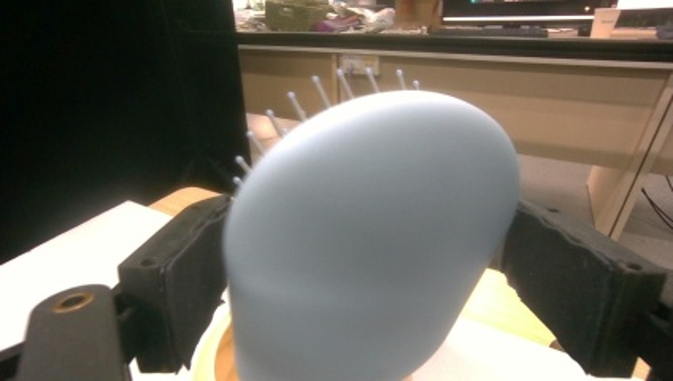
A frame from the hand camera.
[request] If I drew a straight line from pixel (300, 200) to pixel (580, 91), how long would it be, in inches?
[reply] 58.6
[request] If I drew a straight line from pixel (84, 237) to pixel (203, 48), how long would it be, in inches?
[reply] 39.3
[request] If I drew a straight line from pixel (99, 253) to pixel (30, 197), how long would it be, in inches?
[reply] 35.9
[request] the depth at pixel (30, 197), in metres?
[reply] 1.024
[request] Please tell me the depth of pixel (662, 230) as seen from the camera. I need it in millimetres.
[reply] 1576
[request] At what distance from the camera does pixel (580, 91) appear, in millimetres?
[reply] 1220
